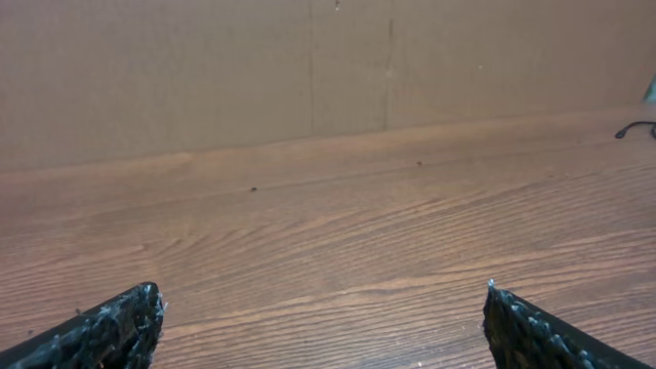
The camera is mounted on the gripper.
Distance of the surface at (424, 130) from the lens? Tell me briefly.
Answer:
Measured from the camera, the surface at (424, 130) is 65.7 cm away.
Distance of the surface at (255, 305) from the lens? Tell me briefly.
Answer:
Measured from the camera, the surface at (255, 305) is 30.1 cm away.
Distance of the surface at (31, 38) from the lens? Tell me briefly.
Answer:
Measured from the camera, the surface at (31, 38) is 46.5 cm away.
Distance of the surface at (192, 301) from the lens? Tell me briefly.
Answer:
Measured from the camera, the surface at (192, 301) is 30.5 cm away.
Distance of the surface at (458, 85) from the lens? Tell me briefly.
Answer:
Measured from the camera, the surface at (458, 85) is 66.5 cm away.
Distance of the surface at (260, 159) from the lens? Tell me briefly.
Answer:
Measured from the camera, the surface at (260, 159) is 55.9 cm away.
